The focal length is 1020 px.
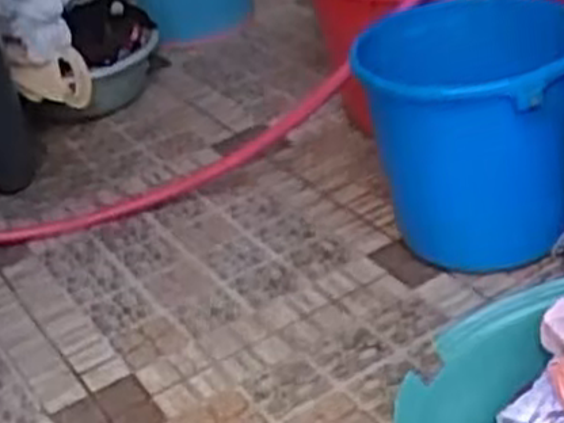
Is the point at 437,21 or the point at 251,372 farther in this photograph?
the point at 437,21

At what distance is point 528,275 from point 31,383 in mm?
566

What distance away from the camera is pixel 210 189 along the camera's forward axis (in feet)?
4.854

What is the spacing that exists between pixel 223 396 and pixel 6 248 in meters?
0.522

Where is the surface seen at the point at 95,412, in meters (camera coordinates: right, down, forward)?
(-0.191, 0.207, 1.079)

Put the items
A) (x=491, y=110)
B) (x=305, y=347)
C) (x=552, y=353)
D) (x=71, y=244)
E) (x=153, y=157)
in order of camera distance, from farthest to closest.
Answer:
(x=153, y=157) → (x=71, y=244) → (x=305, y=347) → (x=491, y=110) → (x=552, y=353)

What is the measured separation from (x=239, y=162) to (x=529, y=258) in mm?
459

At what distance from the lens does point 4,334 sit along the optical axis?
1.247 m

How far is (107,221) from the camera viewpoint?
144.2 centimetres

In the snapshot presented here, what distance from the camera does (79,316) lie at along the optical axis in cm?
124.8

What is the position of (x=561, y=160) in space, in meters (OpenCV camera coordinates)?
(0.295, -0.053, 1.061)

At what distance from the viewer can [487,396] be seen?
2.919 ft

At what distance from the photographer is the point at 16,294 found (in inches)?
52.57

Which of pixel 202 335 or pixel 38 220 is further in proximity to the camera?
pixel 38 220

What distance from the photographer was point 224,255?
132.8 cm

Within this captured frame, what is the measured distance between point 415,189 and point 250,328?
9.64 inches

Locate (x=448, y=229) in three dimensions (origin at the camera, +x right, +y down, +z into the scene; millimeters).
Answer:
(187, 21, 1142)

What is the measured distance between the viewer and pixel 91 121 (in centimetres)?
179.2

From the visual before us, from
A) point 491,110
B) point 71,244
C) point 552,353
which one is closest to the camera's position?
point 552,353

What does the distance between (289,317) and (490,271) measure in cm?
23.5

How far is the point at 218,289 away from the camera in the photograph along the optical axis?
1.256 m

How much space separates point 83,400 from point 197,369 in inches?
4.79

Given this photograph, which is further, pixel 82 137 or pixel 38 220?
pixel 82 137
